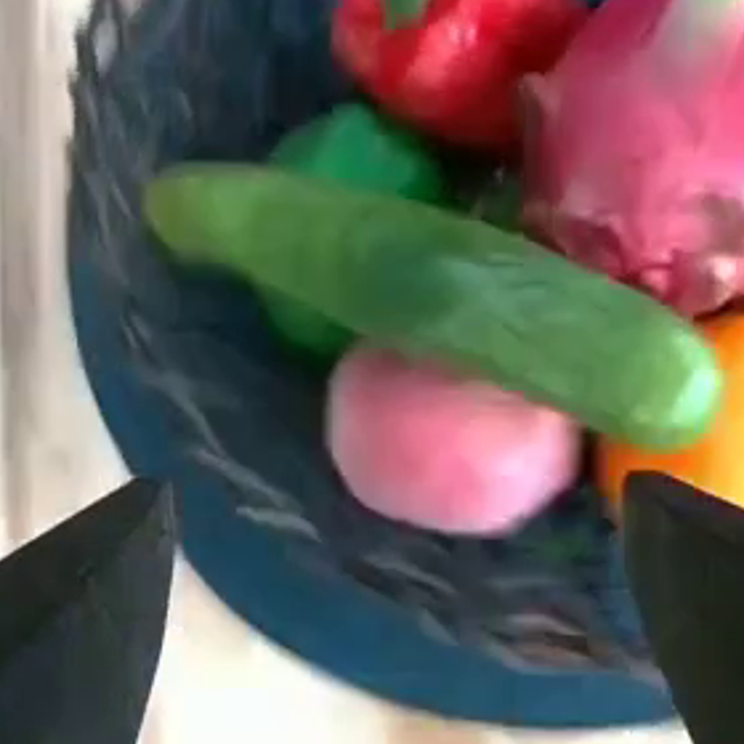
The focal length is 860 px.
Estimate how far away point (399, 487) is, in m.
0.236
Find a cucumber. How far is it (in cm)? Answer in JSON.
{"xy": [445, 288], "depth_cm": 20.3}
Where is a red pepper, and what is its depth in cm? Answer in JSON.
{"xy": [461, 11], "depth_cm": 24.4}
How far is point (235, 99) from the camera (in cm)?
32.4
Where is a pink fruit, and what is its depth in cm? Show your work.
Location: (455, 453)
Opposite edges: (329, 413), (557, 491)
Apparent span = sqrt((557 - 329)^2 + (491 - 413)^2) = 241 px
Actual span ≈ 6.7 cm
Distance = focal length * actual span / apparent span = 860 * 6.7 / 241 = 23.9 cm
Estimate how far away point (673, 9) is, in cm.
19.9
